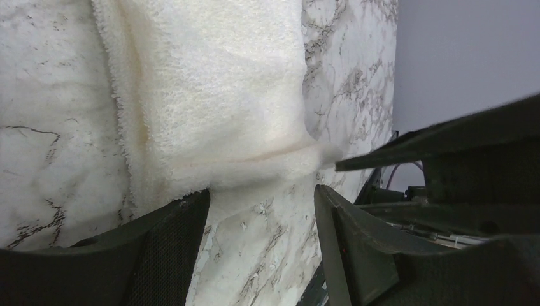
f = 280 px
The distance between the lens and the fluffy towel near (x=207, y=63) is 13.2 cm.
Compared with the fingertips, the fluffy towel near (x=207, y=63) sits off to the side by 2.4 cm left.
